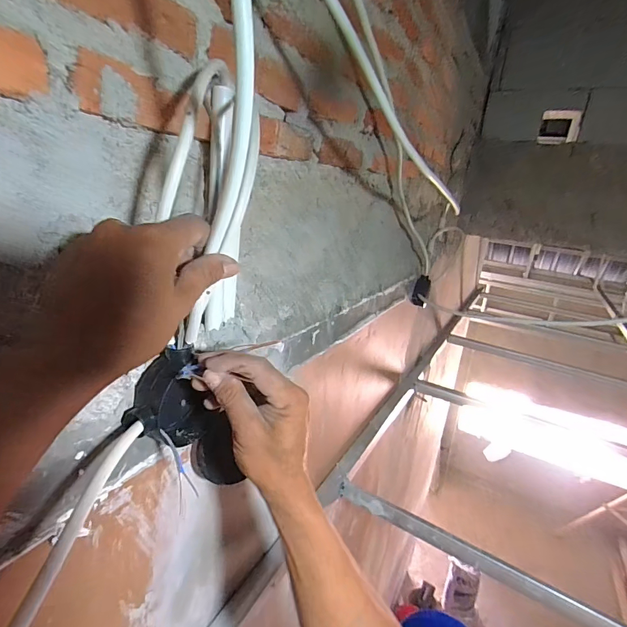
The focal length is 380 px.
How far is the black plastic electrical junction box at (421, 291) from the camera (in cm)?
112.7
